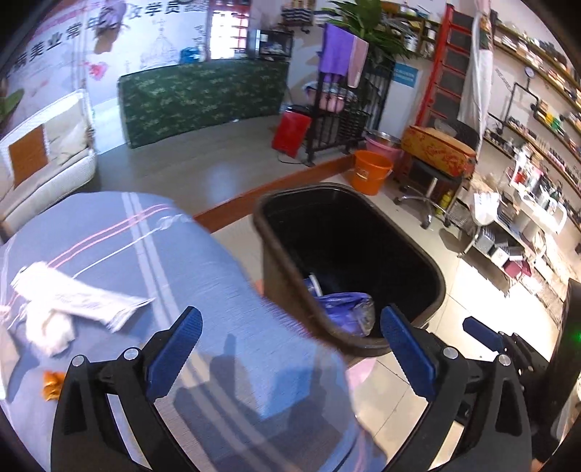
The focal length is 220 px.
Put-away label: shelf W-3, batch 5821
**Question:** Depth of pixel x=181, y=68 from the viewer? (Unit: m) Return JSON.
**Answer:** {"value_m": 1.316}

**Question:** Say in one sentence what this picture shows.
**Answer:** Your dark gripper fingers are over a table covered in blue cloth, next to a large black bin with a purple and blue packet inside, in a cluttered room.

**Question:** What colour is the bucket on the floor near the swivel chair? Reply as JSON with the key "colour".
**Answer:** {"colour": "orange"}

**Question:** I need the actual distance from the blue-grey cloth at x=203, y=276 to pixel x=181, y=68, not the on-screen one. (Unit: m) Return JSON.
**Answer:** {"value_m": 2.125}

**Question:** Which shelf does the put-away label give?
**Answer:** Shelf W-3

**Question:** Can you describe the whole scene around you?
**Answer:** You are in a cluttered room with a pale tiled floor, with a blue-covered table in front of you holding some crumpled white material. Beside the table is a deep black bin with a shiny packet in it. Further back are a swivel chair, a red ladder, shelves crowded with small items, and a patterned wall.

